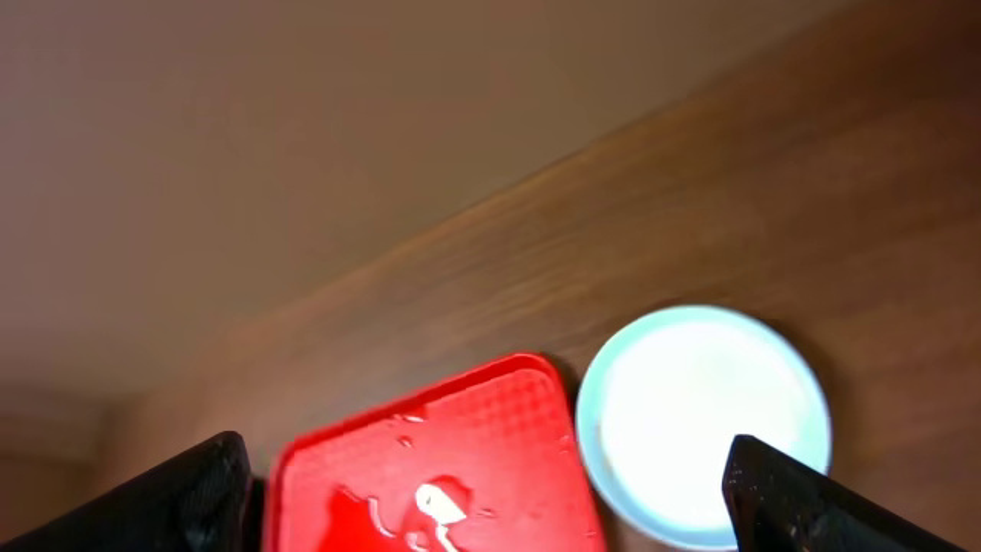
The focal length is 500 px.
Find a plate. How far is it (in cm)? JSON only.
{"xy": [699, 377], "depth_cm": 41.8}
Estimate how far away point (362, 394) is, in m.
0.620
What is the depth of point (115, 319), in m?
0.718
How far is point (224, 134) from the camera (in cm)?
49.0
